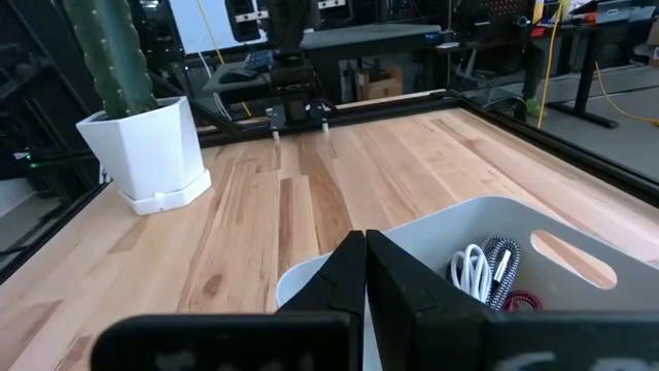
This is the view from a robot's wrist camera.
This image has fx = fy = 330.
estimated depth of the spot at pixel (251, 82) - 102.0 cm
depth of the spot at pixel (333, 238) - 37.8 cm
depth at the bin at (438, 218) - 25.5 cm
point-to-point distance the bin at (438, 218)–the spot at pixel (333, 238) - 15.1 cm
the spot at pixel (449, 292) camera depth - 6.5 cm
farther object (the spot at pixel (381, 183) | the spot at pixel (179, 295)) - The spot at pixel (381, 183)
